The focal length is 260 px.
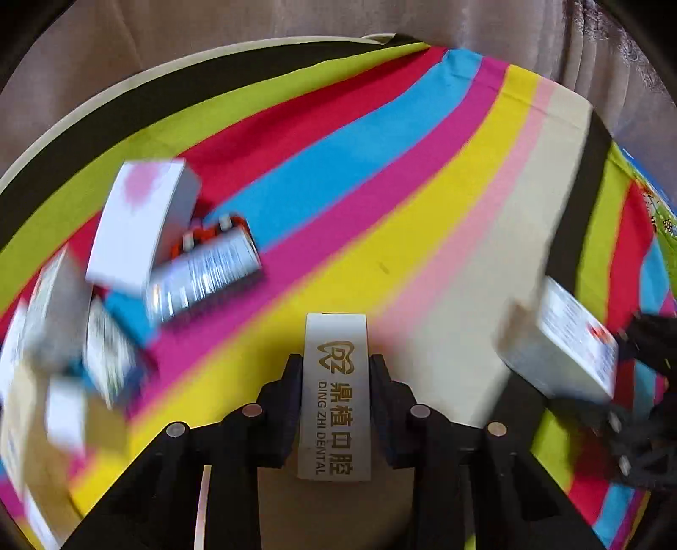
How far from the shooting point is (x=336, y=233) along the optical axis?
17.2cm

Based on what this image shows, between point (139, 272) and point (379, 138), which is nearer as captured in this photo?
point (139, 272)

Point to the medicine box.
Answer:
(562, 342)

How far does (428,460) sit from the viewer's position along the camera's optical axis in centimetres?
5.4

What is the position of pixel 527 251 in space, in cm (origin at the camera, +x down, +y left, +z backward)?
(-3.0, -15.4, -16.7)

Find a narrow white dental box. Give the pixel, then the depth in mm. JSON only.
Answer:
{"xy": [335, 393], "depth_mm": 106}

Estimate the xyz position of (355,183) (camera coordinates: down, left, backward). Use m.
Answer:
(-0.084, -0.015, -0.196)

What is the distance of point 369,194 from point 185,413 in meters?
0.192

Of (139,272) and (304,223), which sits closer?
(139,272)

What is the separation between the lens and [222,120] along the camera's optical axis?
0.182 metres

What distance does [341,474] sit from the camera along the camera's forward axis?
87 mm

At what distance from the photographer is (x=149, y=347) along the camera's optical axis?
5.04 inches

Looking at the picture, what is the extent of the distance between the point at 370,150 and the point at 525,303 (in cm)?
18.2

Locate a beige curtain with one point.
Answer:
(254, 25)

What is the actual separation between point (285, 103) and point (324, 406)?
10.20 inches

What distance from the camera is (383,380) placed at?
9.7 cm

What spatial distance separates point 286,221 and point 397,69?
277mm

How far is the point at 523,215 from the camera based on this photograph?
7.32 inches

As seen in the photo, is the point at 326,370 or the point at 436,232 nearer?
the point at 326,370

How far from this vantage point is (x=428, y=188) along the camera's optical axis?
0.196 m

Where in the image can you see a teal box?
[113, 355]
